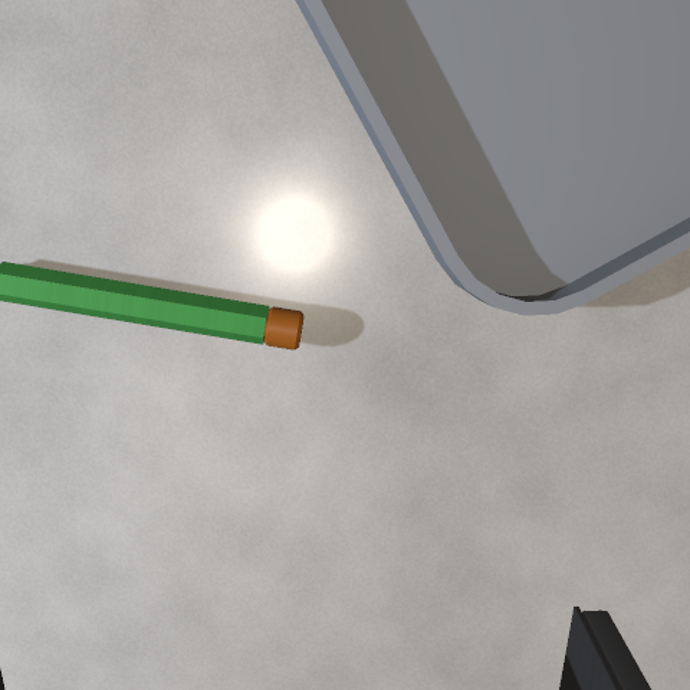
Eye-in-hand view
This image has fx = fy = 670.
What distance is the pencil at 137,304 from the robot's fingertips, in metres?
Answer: approx. 0.109 metres
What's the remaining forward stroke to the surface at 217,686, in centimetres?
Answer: approx. 8.8 centimetres
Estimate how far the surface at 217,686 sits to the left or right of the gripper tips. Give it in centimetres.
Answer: left: 2.5 centimetres
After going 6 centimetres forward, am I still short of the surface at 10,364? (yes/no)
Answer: yes
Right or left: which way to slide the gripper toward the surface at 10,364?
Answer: left
